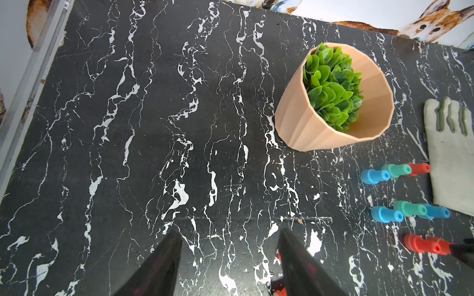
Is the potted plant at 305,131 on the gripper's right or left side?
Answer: Right for the potted plant at 305,131.
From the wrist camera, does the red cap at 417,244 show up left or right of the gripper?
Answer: The red cap at 417,244? right.
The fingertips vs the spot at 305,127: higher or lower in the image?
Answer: The fingertips are lower in the image.
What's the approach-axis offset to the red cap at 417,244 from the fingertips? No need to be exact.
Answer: Around 0.12 m forward.
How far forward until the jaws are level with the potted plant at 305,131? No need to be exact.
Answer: Looks like 0.15 m.
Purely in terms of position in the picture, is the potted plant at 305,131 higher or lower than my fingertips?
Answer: In the picture, the potted plant at 305,131 appears higher than the fingertips.
